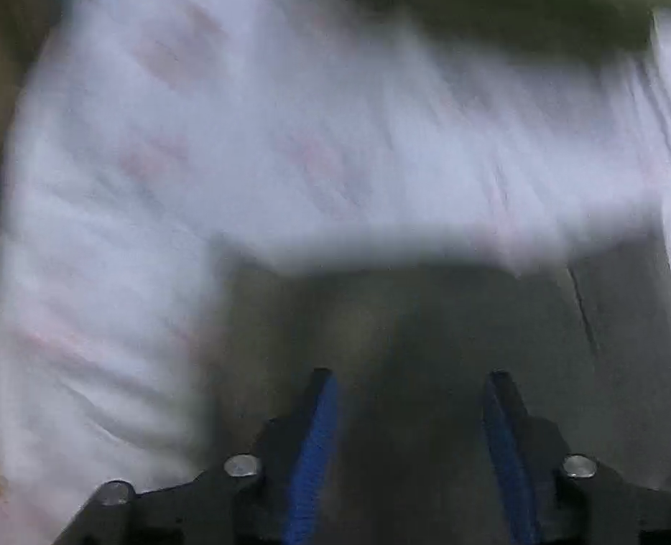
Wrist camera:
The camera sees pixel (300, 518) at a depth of 2.9 inches.
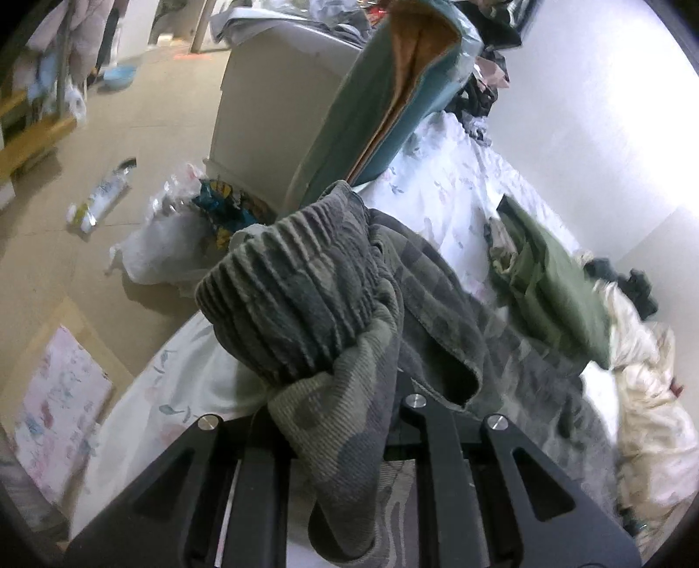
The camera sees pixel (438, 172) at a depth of 13.7 inches.
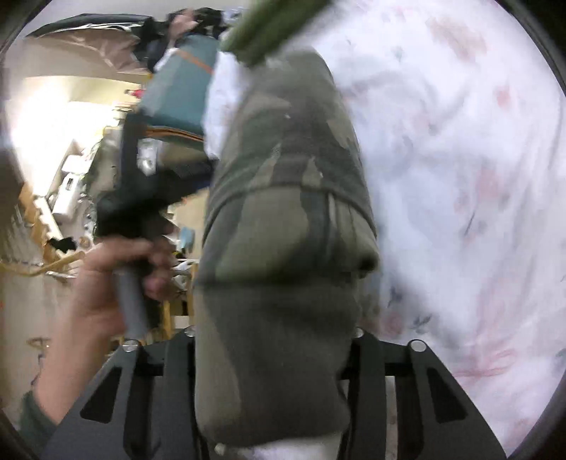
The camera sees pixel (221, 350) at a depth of 2.4 inches.
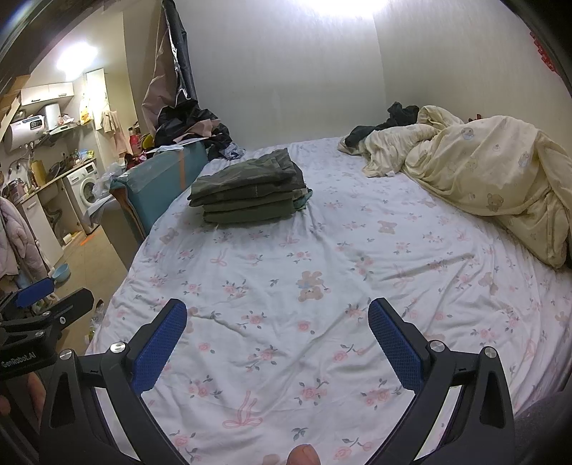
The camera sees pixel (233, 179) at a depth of 21.6 inches.
